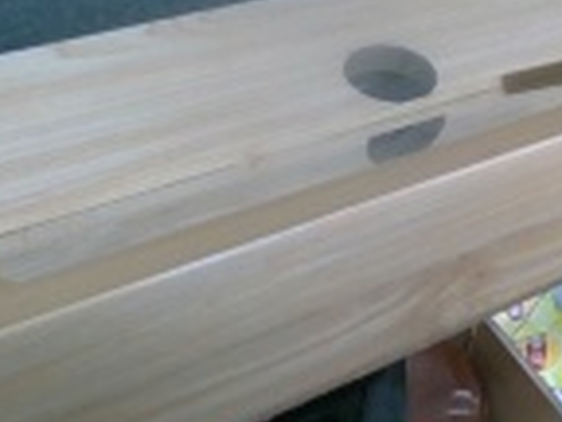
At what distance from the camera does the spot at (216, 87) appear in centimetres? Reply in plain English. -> The spot at (216, 87) appears at a camera distance of 45.1 centimetres.
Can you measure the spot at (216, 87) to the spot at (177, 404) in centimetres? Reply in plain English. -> From the spot at (216, 87) to the spot at (177, 404) it is 39.0 centimetres.
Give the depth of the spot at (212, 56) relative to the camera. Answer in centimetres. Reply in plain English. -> Looking through the camera, the spot at (212, 56) is about 46.8 centimetres away.
